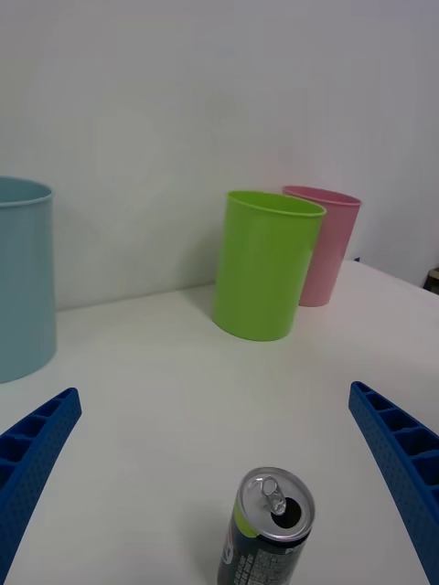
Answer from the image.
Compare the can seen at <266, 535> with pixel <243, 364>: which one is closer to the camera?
The can seen at <266, 535>.
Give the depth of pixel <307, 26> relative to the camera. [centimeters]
66.0 cm.
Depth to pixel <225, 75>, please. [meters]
0.610 m.
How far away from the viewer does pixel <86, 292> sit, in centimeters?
63.6 cm.
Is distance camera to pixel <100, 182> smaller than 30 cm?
No.
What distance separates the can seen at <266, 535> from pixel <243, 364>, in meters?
0.336 m.
